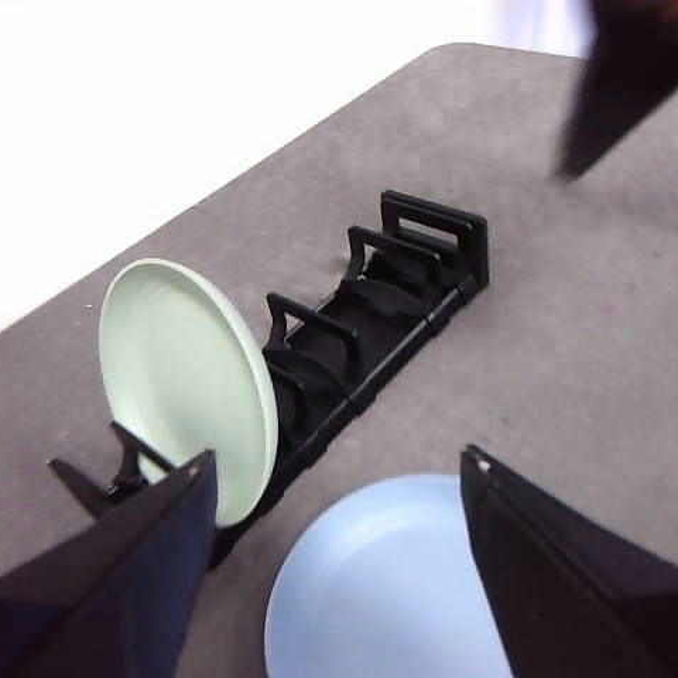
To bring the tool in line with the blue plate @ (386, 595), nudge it right.
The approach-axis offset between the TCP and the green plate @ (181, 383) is 330 millimeters.
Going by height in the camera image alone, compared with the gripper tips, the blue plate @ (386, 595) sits lower.
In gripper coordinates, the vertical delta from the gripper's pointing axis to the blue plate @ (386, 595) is 238 millimeters down.
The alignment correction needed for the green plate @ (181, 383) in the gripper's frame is 120 millimeters left and 130 millimeters down.
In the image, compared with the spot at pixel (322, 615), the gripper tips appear higher.
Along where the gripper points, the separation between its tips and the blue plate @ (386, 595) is 227 millimeters.
